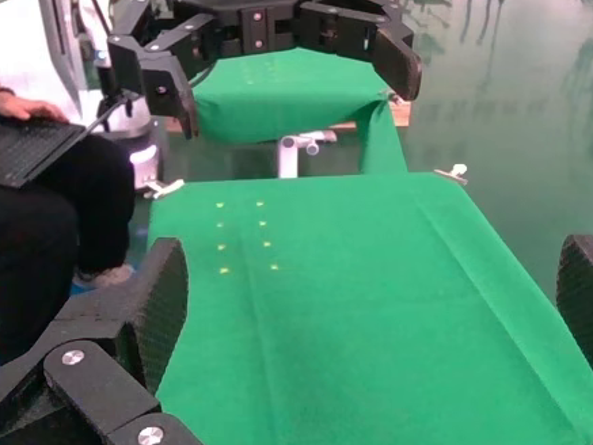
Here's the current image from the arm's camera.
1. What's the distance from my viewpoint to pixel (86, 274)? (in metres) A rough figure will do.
around 1.68 m
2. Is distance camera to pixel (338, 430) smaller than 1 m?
yes
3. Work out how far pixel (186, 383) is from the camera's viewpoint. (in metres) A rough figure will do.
around 0.75 m
